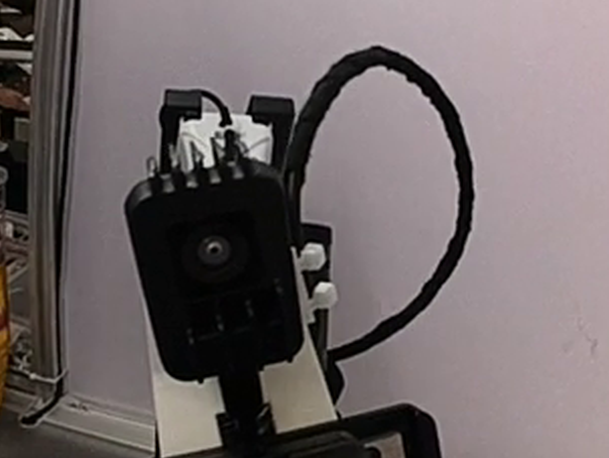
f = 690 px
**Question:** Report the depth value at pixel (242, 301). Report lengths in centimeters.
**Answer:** About 15.6 cm.

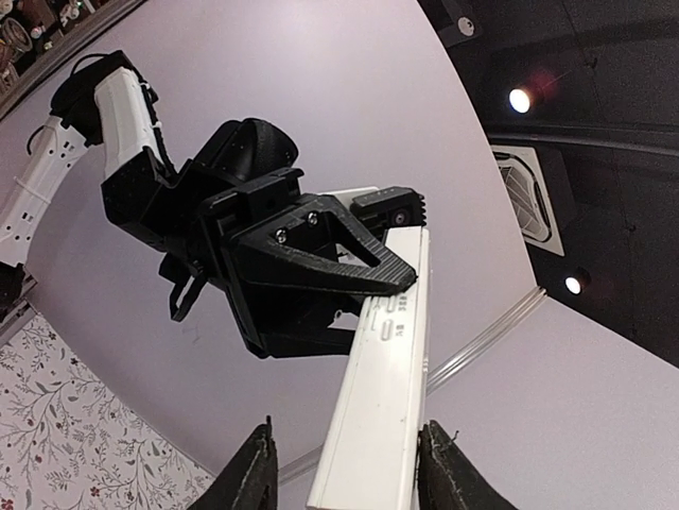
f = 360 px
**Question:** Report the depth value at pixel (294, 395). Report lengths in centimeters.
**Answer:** About 76.0 cm.

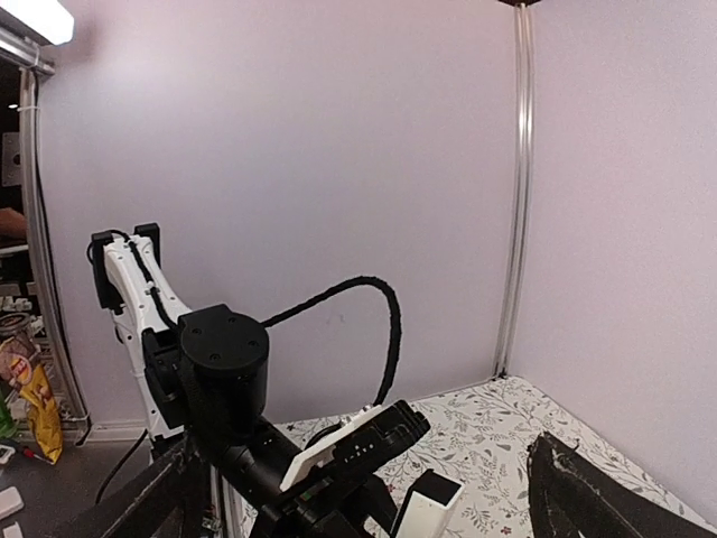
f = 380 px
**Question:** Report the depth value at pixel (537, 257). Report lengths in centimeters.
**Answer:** About 83.7 cm.

